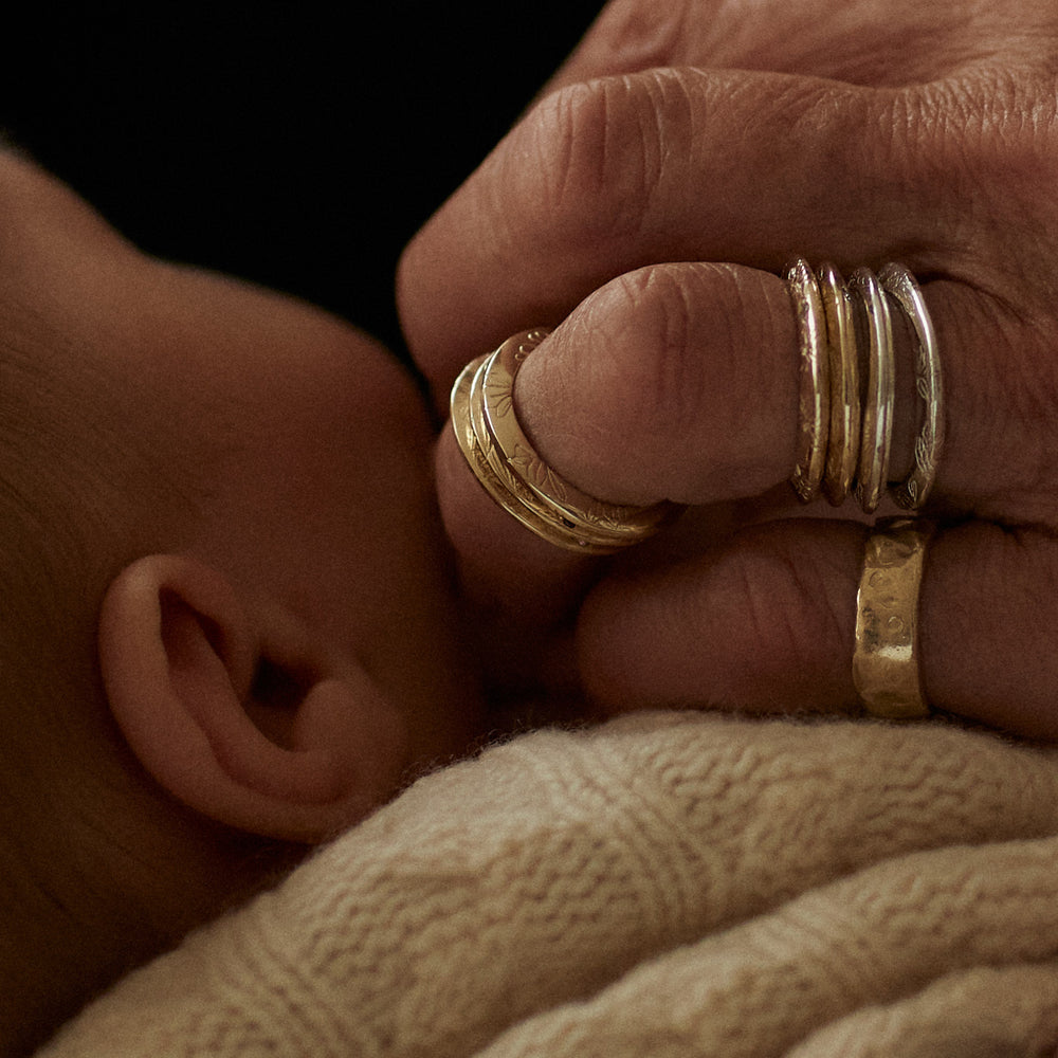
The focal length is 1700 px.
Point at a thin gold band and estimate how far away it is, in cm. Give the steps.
Location: (923, 385)
Edge pixels: (901, 265), (925, 502)
Span in the image = √((925 − 901)² + (502 − 265)²) = 238 px
Real span ≈ 2.1 cm
Depth = focal length × real span ÷ span in the image = 1700 × 2.1 ÷ 238 = 15.0 cm
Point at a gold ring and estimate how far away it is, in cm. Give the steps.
Location: (861, 385)
Edge pixels: (853, 273), (870, 512)
Span in the image = √((870 − 853)² + (512 − 273)²) = 240 px
Real span ≈ 2.1 cm
Depth = focal length × real span ÷ span in the image = 1700 × 2.1 ÷ 240 = 14.9 cm
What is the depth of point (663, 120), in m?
0.162
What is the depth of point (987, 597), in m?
0.154
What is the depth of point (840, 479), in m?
0.152
